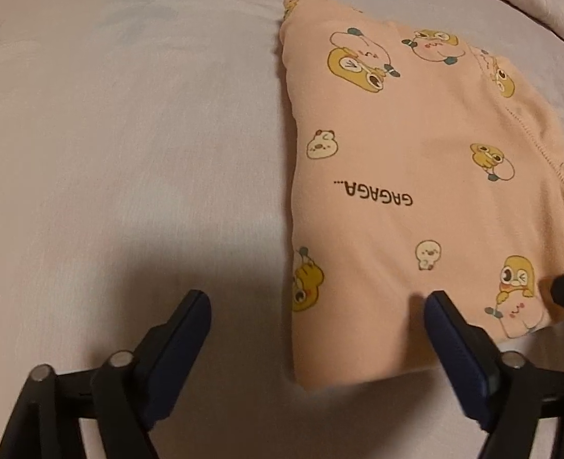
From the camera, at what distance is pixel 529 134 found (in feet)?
0.450

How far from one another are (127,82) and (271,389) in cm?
18.6

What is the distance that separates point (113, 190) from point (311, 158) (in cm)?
9.7

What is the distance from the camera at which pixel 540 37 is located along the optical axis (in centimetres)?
31.2

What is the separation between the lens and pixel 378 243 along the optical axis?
4.55 inches

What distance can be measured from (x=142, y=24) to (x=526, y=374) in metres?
0.294

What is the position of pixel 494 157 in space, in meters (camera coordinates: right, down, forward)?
(0.111, -0.037, 0.136)

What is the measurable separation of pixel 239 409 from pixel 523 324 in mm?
136

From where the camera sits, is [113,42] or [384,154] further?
[113,42]

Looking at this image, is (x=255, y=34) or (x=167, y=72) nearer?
(x=167, y=72)

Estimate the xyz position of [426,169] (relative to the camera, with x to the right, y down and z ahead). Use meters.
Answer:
(0.065, -0.027, 0.130)

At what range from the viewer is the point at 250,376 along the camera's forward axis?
11.6cm

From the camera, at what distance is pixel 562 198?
0.125m

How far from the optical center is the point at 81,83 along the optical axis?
0.531ft

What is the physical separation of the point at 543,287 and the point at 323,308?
0.126 meters

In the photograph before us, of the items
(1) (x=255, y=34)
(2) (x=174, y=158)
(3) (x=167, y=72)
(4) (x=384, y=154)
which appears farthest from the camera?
(1) (x=255, y=34)

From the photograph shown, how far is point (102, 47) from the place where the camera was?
0.176 metres

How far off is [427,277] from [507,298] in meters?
0.051

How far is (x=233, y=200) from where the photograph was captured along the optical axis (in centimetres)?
14.4

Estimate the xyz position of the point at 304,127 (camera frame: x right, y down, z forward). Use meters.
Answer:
(0.009, -0.044, 0.131)

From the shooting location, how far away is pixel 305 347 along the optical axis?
0.110 m

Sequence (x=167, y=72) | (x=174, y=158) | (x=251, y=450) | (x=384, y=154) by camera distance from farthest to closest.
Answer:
(x=167, y=72) > (x=174, y=158) > (x=384, y=154) > (x=251, y=450)

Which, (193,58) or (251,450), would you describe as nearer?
(251,450)
